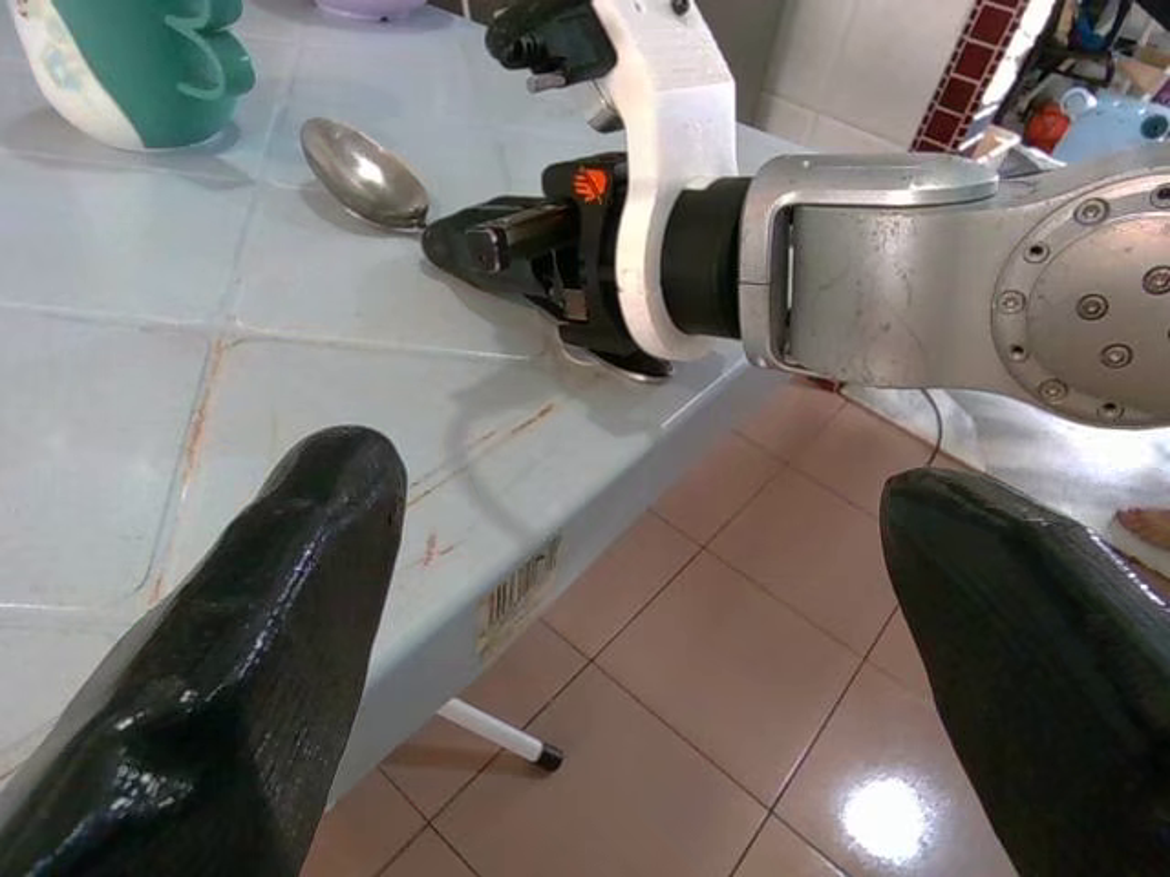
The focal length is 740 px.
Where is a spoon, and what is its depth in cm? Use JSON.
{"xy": [362, 169], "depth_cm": 31.0}
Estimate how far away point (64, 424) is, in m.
0.201
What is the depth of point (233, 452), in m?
0.202
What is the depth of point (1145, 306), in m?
0.152
